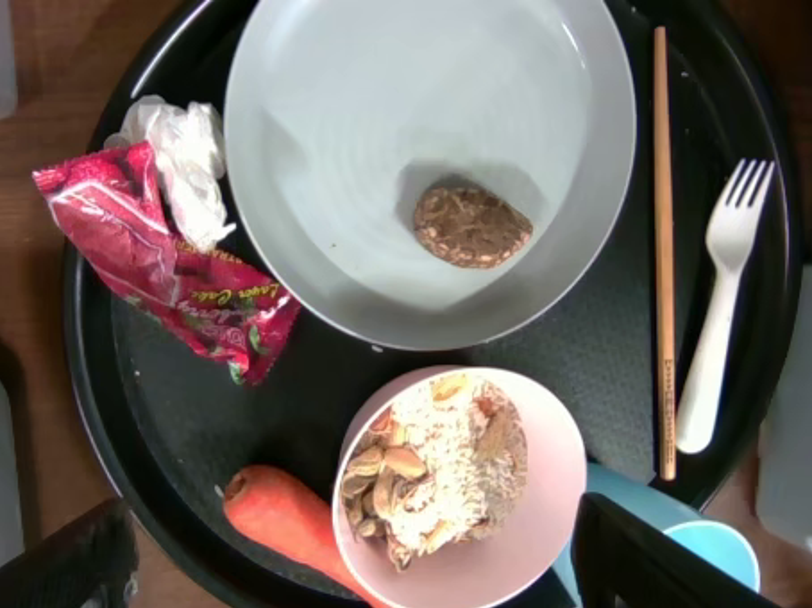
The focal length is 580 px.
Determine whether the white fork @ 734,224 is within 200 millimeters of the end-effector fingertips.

no

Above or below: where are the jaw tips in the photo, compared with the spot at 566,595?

above

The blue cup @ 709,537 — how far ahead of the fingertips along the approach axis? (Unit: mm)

118

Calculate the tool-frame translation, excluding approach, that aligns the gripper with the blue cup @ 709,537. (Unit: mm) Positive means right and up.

157, -128

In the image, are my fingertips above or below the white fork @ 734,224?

below

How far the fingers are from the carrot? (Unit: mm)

172

